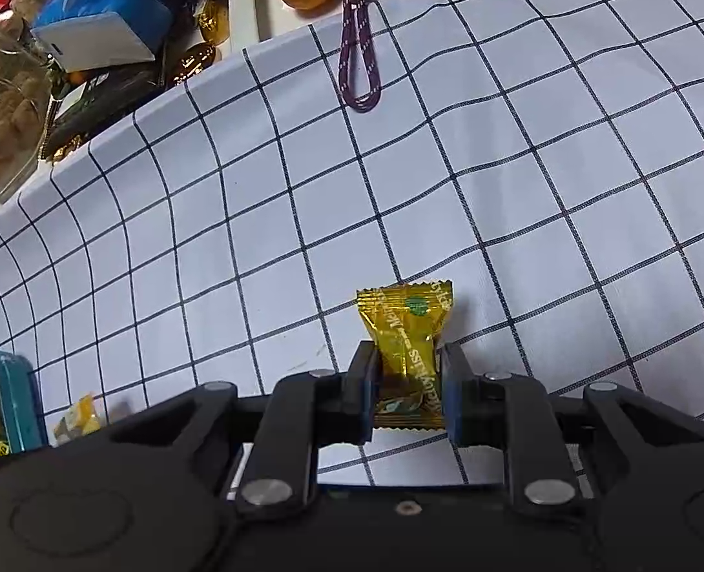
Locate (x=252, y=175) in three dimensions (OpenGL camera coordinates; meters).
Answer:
(-0.057, 0.061, -0.263)

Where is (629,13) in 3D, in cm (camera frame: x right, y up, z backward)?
(14.7, 14.6, -19.8)

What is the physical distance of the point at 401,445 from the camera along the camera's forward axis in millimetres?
201

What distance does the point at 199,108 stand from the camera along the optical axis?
0.27m

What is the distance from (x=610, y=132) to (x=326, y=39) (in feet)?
0.54

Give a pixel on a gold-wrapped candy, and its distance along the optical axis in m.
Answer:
(408, 343), 0.146 m

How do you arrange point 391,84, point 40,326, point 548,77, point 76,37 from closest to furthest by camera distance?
1. point 548,77
2. point 391,84
3. point 76,37
4. point 40,326

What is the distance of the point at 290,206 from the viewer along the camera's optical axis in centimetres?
24.9

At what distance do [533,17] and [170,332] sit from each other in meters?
0.27

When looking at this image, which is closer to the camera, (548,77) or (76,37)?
(548,77)

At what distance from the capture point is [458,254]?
0.680 feet

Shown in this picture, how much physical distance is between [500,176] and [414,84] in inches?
2.79

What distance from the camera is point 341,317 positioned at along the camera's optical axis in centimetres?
22.5

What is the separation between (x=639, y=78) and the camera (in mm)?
190

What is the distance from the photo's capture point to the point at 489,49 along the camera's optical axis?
22.3cm

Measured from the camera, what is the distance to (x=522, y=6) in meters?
0.22

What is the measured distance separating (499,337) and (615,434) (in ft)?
0.42

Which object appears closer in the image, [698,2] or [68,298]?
[698,2]
